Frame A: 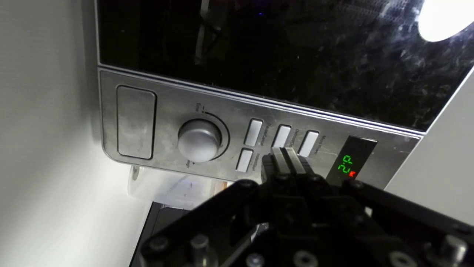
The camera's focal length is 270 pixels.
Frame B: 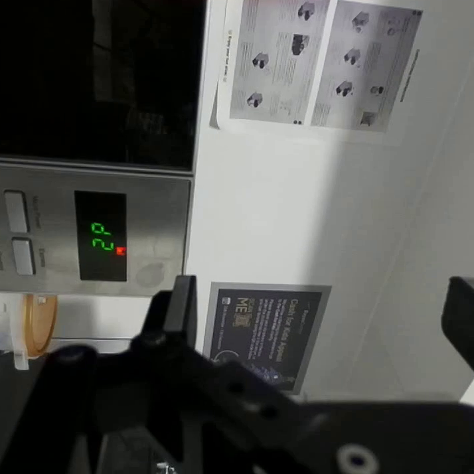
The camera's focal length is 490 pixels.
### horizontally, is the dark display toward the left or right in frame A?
right

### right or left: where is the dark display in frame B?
left

